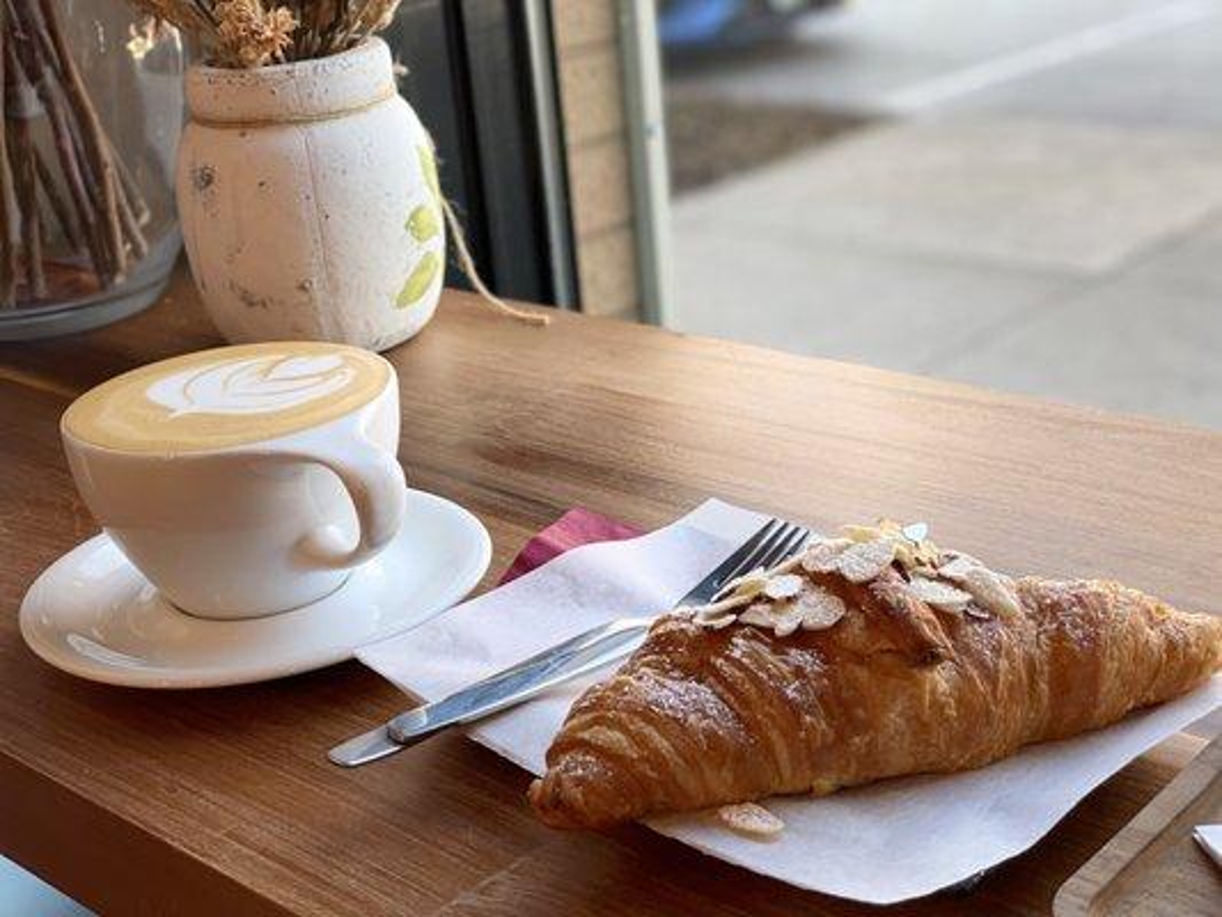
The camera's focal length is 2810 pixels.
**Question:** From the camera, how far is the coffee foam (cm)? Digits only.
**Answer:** 93.6

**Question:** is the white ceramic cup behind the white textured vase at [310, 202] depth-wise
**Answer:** nope

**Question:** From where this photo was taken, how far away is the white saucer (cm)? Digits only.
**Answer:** 92.8

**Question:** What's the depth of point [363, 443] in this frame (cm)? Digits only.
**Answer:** 90.7

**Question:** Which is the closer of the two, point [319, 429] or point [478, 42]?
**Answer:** point [319, 429]

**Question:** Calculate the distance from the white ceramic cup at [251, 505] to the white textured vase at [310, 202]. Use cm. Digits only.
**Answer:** 29.1

